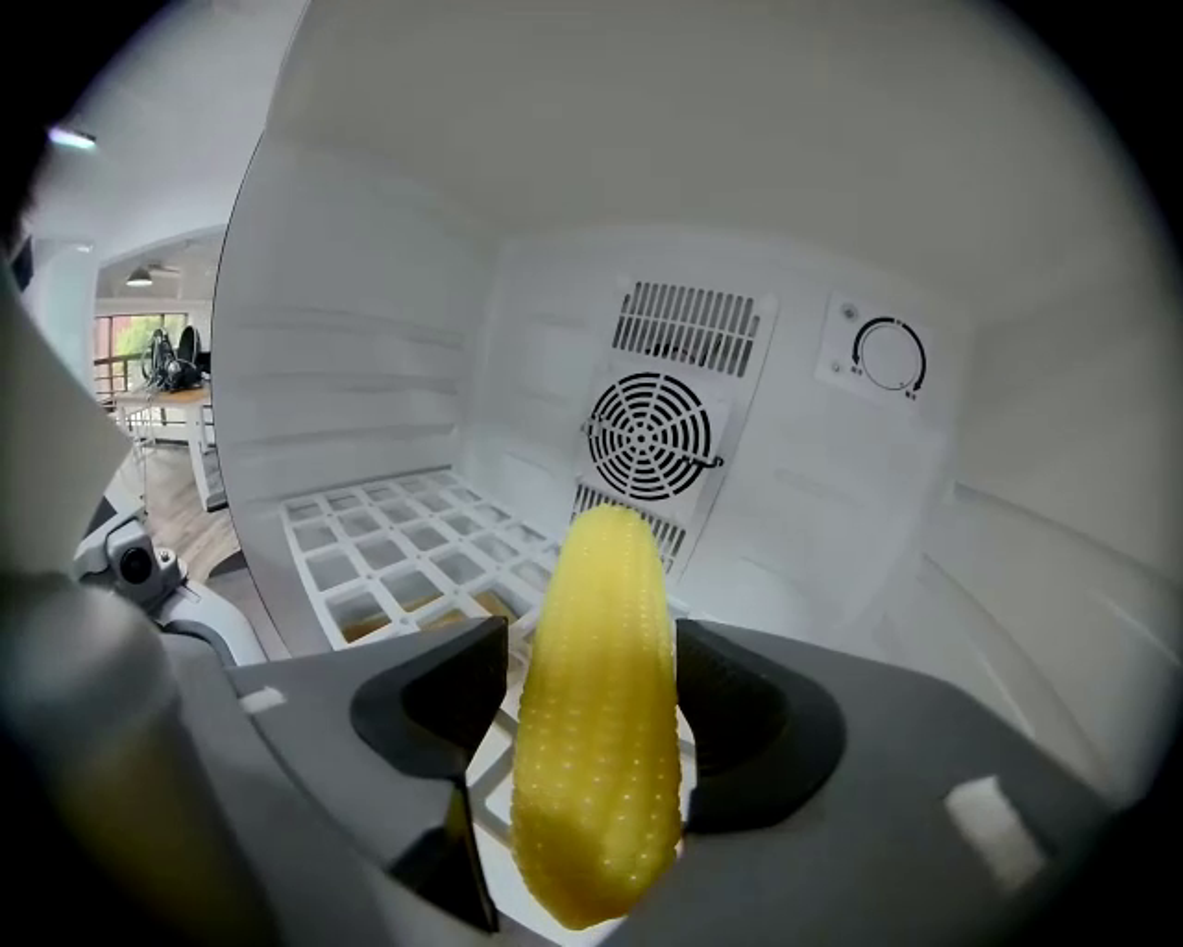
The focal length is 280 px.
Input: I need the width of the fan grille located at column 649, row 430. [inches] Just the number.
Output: 3.1
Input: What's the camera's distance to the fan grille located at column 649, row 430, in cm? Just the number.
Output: 16.8
